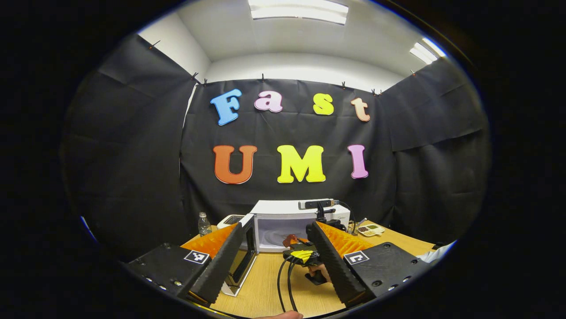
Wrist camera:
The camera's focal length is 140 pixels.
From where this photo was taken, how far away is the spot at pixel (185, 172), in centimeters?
Roughly 84.0 cm.
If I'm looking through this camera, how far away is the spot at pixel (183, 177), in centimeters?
I'd say 82.7 cm.
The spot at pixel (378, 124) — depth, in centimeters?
I'd estimate 100.7 cm.
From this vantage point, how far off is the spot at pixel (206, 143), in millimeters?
I'd say 913 mm.
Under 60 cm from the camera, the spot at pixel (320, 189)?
no
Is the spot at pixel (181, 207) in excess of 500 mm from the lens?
yes
